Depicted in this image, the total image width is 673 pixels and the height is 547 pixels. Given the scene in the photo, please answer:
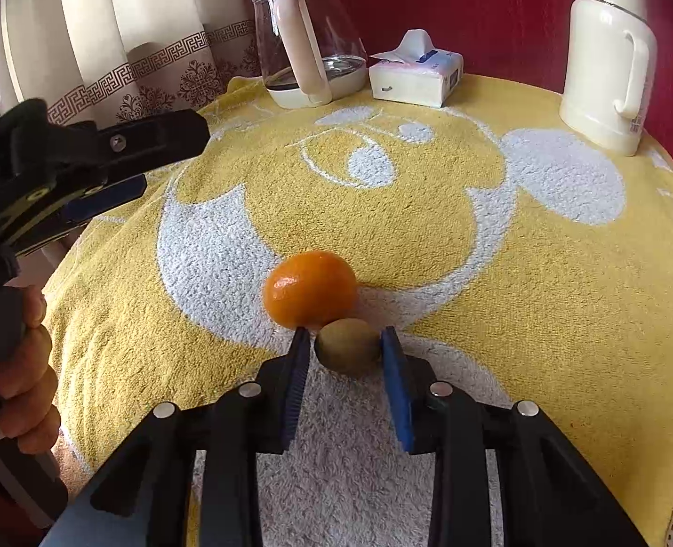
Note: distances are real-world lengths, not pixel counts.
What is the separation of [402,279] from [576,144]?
25.8cm

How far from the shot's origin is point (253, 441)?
63 millimetres

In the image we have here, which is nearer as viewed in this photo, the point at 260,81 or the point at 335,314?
the point at 335,314

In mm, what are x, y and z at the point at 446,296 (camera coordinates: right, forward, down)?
(57, 142, 12)

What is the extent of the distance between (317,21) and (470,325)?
380 millimetres

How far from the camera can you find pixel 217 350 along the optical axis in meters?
0.147

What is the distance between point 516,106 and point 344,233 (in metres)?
0.295

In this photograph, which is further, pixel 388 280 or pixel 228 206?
pixel 228 206

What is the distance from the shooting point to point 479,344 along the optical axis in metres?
0.123

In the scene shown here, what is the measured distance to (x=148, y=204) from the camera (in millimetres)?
256

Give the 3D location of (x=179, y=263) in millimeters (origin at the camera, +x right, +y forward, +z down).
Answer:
(-119, 197, -7)

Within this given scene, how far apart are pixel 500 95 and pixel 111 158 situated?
412 mm

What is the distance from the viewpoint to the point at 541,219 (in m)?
0.158

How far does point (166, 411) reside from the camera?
2.59 inches

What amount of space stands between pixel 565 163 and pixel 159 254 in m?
0.364

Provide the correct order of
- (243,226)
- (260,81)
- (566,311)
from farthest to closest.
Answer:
(260,81) → (243,226) → (566,311)

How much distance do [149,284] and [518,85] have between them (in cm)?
51.0

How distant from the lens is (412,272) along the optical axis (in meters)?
0.155

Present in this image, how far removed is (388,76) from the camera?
281 millimetres

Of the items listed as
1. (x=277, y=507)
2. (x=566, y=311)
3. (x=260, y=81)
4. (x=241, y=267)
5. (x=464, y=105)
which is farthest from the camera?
(x=260, y=81)

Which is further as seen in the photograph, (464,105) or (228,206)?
(464,105)

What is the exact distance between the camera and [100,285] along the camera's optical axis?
0.663ft

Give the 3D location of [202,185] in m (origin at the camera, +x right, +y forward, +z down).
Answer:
(-0.136, 0.260, -0.087)
